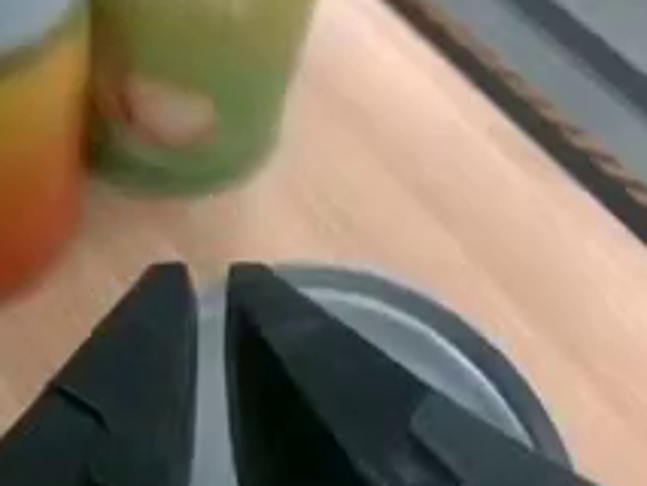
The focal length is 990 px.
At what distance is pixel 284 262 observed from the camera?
27.9 cm

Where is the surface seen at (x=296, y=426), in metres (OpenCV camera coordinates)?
(-0.002, 0.014, 0.079)

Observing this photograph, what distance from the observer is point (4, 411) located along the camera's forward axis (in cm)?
23.9

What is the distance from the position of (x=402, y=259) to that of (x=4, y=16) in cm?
14.1

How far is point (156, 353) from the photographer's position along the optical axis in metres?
0.081

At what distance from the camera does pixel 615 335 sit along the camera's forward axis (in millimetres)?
280

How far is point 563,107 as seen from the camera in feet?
5.207

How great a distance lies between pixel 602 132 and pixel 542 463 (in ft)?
5.148

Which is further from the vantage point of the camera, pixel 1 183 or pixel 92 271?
pixel 92 271

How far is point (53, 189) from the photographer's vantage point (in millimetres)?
216

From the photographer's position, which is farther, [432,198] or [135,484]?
[432,198]

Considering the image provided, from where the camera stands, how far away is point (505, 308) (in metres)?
0.283

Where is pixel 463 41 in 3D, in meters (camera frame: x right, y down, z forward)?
(0.217, -0.324, 1.621)

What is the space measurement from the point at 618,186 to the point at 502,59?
0.268m

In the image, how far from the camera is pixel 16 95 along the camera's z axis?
0.566ft

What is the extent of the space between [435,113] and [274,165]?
0.056m

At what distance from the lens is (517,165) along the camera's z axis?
0.308 meters

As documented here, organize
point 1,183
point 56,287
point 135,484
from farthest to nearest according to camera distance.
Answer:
point 56,287 → point 1,183 → point 135,484

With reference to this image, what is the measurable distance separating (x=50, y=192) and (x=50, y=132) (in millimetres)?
26

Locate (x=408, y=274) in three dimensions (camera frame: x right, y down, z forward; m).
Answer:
(0.022, 0.008, 0.283)

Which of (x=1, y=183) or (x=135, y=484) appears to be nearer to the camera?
(x=135, y=484)

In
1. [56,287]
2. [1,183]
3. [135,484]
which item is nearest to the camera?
[135,484]

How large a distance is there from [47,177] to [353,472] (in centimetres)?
15.7
